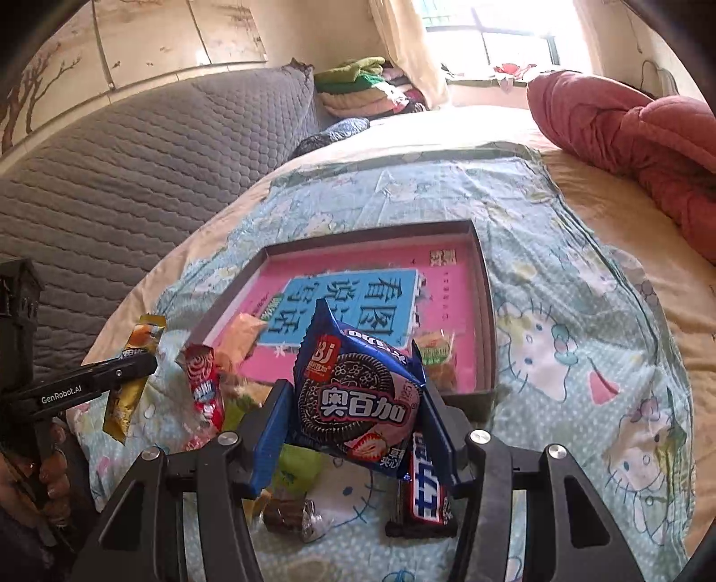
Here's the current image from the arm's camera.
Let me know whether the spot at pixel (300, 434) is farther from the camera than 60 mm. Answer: Yes.
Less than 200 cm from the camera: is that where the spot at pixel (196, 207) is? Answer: Yes.
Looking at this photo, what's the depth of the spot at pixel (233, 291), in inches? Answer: 13.4 in.
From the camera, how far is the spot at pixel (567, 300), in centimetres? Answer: Somewhere near 20.7 cm.
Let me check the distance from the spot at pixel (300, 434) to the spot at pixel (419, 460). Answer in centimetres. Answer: It comes to 8.1 cm.
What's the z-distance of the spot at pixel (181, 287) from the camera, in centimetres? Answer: About 42.3 cm.
